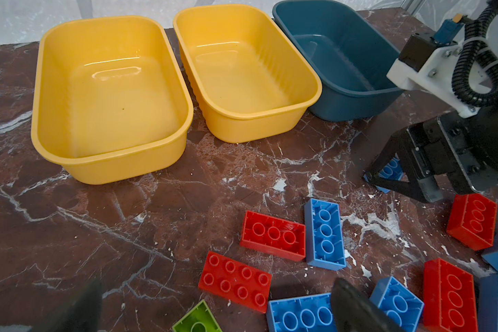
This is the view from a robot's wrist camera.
Operator: If the red lego near (449, 293) tows the blue brick near (325, 251) behind it, which way is the pair heading in the image, left or right?
Robot: right
Operator: Would a block dropped immediately to the image-left of the red lego near (449, 293) crowd the space between the red lego near (449, 293) and the blue brick near (325, 251)?
Robot: yes
Operator: From which side should air be blown at the yellow tub near (112, 115) to move it toward the photo's middle, right or left?
Robot: left
